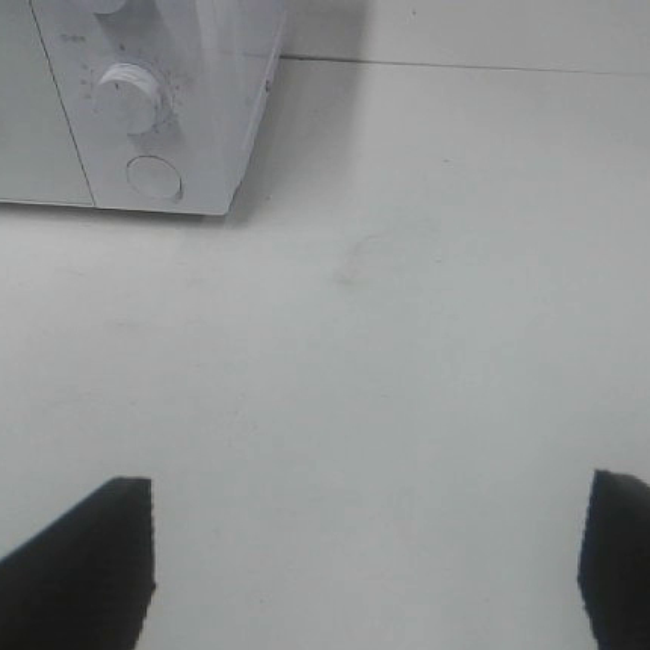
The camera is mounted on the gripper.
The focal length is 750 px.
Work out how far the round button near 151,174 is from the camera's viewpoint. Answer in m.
about 0.498 m
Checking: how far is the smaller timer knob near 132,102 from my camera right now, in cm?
about 44.0 cm
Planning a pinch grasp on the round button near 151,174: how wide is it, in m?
about 0.035 m
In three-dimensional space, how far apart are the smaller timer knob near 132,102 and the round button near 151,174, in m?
about 0.065 m
